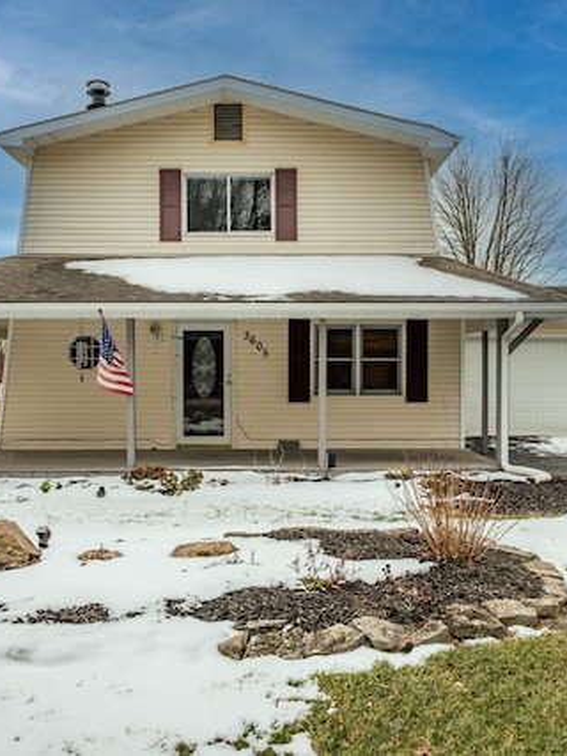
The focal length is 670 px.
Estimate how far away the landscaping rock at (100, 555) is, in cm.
539.8
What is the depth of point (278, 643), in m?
3.97
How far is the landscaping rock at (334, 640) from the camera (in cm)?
396.7
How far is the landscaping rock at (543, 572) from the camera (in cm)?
520.3
